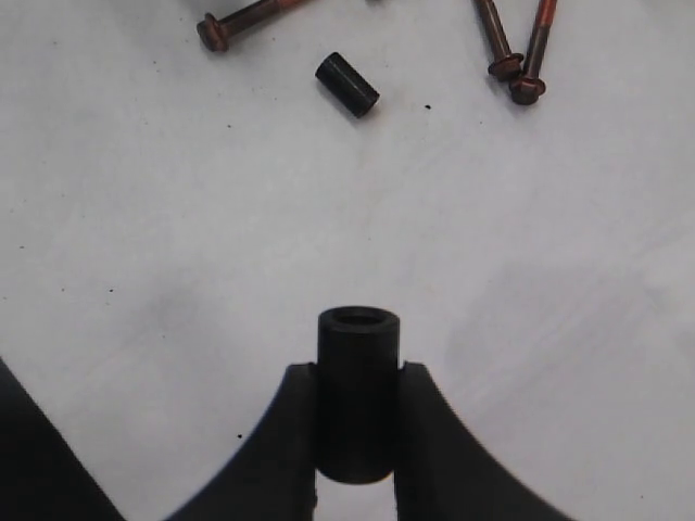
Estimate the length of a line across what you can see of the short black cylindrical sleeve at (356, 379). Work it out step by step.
True size ≈ 3.7 cm
Edges: (354, 483), (359, 306)
Size in the image = √((359 - 354)² + (483 - 306)²) = 177 px
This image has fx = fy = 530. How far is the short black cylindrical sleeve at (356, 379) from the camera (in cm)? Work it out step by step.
Distance = focal length · true size / size in the image = 530 · 3.7 / 177 = 11.1 cm
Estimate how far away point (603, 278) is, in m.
0.323
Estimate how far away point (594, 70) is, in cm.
33.2
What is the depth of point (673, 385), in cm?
32.4
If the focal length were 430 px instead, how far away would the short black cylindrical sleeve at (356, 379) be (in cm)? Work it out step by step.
Distance = focal length · true size / size in the image = 430 · 3.7 / 177 = 9.0 cm
